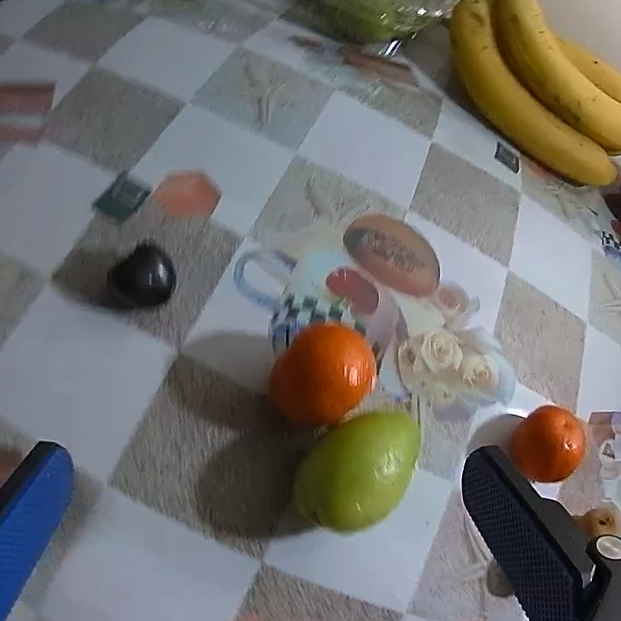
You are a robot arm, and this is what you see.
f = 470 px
the green fruit at <351, 482> z distance from camera: 15cm.
the dark fruit at <143, 278> z distance from camera: 18cm.
the orange at <321, 378> z distance from camera: 16cm.
gripper opening for the orange at <321, 378>: 4cm.
